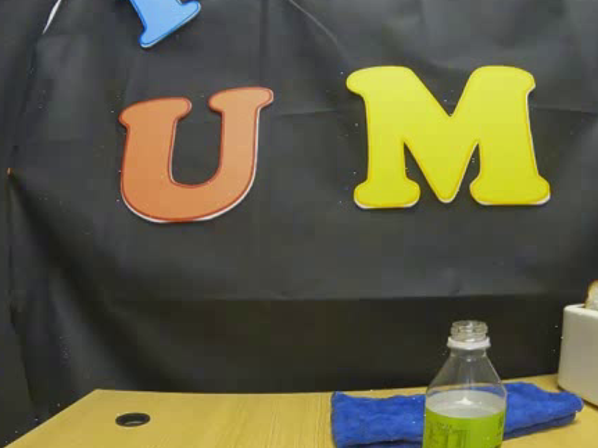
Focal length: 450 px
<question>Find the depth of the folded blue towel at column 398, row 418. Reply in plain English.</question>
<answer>The folded blue towel at column 398, row 418 appears at a camera distance of 18.5 inches.</answer>
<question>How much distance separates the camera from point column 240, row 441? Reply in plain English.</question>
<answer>The camera depth at point column 240, row 441 is 18.1 inches.</answer>
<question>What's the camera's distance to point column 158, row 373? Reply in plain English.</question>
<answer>The range from the camera to point column 158, row 373 is 27.7 inches.</answer>
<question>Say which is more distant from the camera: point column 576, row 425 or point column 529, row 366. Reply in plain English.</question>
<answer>Ranking point column 576, row 425 and point column 529, row 366 by depth, the farther comes out as point column 529, row 366.</answer>
